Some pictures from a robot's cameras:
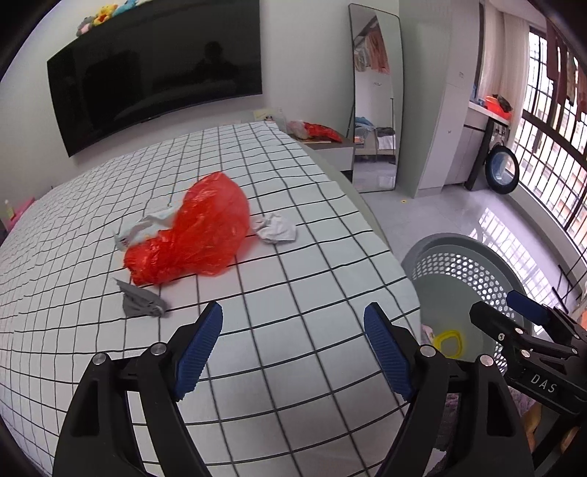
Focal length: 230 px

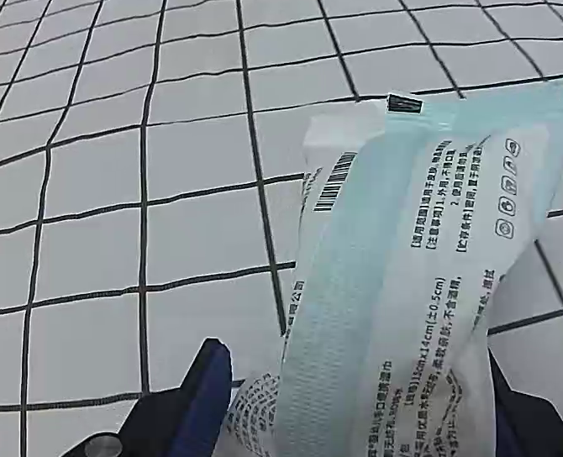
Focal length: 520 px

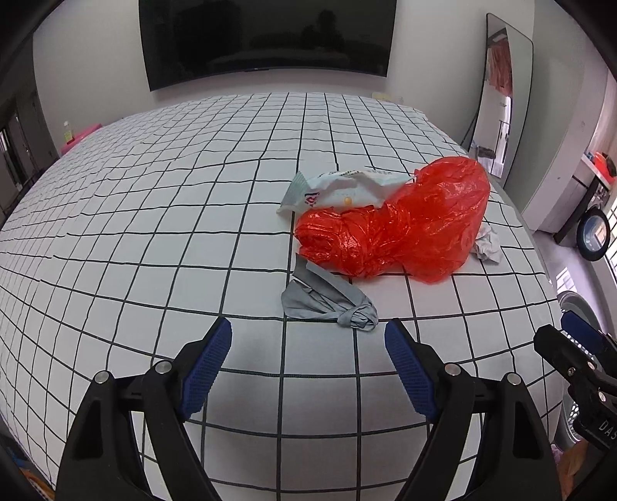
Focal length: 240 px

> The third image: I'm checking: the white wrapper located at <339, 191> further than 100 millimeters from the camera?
Yep.
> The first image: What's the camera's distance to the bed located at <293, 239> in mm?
258
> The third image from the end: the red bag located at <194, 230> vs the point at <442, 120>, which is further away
point at <442, 120>
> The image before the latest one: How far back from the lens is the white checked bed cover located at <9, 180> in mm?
218
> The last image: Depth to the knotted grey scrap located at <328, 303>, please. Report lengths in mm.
150
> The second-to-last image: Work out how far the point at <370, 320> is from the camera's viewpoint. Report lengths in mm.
96
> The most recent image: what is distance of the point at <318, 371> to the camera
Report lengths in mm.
134
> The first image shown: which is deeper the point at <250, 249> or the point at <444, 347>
point at <444, 347>
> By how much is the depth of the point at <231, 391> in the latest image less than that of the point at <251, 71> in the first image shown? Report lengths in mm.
886
